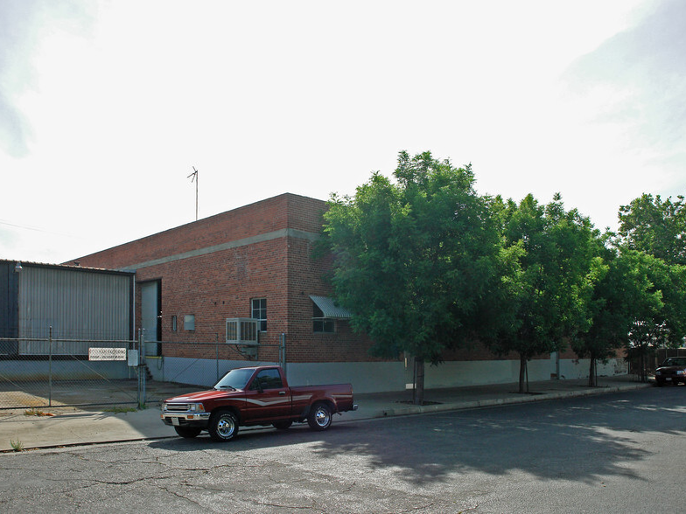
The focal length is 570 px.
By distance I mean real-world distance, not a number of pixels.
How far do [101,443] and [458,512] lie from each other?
8016mm

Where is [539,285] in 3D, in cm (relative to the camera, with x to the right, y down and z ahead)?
(784, 114, 2318)

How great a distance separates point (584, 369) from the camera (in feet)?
129

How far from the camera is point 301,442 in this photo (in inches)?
456

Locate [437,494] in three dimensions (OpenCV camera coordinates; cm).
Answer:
(121, 302, 735)

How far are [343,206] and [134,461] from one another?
1176cm

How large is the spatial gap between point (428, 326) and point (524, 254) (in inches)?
239

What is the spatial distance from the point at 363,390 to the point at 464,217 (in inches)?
331

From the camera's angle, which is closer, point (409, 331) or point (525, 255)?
point (409, 331)

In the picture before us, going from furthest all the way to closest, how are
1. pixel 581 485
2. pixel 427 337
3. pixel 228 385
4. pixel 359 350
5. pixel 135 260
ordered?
pixel 135 260 → pixel 359 350 → pixel 427 337 → pixel 228 385 → pixel 581 485

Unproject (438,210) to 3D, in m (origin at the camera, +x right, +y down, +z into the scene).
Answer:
(2.86, -1.40, 17.25)

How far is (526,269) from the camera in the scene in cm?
2313

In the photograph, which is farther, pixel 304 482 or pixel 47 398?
pixel 47 398

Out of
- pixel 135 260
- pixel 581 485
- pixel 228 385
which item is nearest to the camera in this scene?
pixel 581 485

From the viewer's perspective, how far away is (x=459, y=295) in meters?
17.5

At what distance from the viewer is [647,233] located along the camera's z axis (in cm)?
4549

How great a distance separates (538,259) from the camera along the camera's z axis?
911 inches

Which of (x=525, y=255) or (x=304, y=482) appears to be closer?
(x=304, y=482)

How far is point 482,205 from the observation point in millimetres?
18119

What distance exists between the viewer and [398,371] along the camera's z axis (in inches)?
952

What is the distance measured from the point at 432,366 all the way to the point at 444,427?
1269 cm

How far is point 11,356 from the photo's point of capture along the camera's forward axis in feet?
77.3

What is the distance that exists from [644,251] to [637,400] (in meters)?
24.0
